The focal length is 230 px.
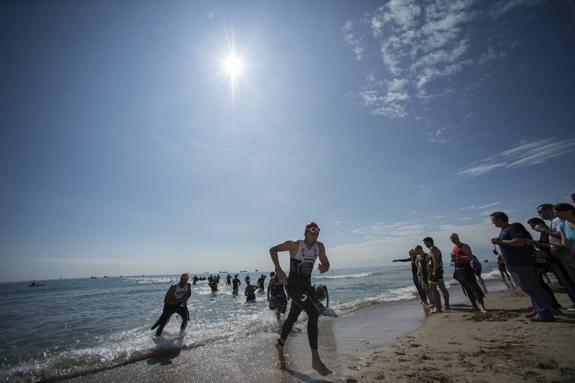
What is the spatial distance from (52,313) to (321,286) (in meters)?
17.0

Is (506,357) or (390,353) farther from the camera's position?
(390,353)

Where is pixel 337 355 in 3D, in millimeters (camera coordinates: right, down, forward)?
(979, 3235, 4527)

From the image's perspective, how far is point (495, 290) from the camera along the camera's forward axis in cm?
1306

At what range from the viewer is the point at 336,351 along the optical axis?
4855 millimetres

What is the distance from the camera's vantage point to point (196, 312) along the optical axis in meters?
12.8

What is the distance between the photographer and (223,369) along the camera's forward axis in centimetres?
430

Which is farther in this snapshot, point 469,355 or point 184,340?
point 184,340

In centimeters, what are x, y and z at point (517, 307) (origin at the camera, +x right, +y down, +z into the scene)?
(716, 360, 716)

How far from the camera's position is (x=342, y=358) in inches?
171

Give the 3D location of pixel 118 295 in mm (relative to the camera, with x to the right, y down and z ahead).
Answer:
(-20601, 12719, 28141)

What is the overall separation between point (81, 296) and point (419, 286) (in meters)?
37.8

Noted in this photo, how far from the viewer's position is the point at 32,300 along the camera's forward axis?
26.6 m

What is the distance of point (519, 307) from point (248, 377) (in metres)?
8.39

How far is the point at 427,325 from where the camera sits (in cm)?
635

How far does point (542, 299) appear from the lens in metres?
4.73

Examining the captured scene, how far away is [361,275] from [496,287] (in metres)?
35.2

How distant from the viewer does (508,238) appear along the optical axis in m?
4.88

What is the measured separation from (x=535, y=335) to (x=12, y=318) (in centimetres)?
2284

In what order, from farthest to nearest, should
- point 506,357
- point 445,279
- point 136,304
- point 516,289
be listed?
point 445,279 → point 136,304 → point 516,289 → point 506,357

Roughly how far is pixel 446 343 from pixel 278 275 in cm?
374

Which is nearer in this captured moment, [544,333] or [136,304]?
[544,333]

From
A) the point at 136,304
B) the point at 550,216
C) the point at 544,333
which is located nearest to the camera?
the point at 544,333
